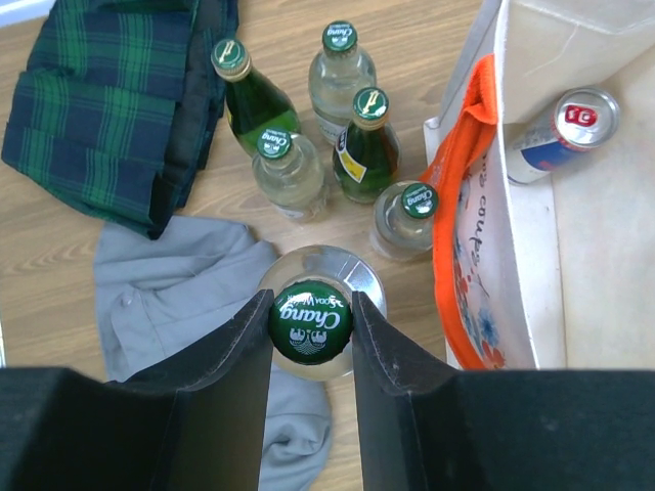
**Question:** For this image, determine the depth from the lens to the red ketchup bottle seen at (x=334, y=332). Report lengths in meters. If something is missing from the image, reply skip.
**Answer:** skip

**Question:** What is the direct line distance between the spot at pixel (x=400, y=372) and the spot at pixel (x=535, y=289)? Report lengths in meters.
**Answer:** 0.420 metres.

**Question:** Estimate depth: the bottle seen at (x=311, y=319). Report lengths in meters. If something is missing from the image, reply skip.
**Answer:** 0.113 metres.

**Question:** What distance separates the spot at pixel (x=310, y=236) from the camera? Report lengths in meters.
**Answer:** 0.464 metres.

